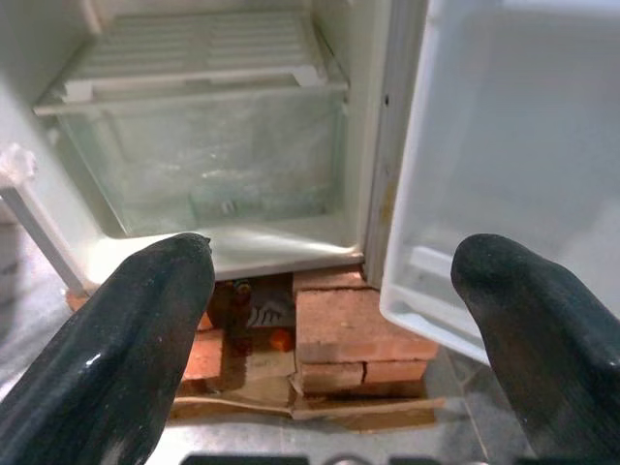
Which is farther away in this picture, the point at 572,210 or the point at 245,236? the point at 245,236
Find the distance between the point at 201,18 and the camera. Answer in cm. 60.8cm
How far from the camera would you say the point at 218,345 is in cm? 69.4cm
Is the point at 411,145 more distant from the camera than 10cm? yes
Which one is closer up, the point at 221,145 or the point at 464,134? the point at 464,134
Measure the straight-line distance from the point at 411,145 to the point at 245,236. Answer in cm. 36.4cm
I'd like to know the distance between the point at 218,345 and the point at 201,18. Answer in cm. 54.3cm
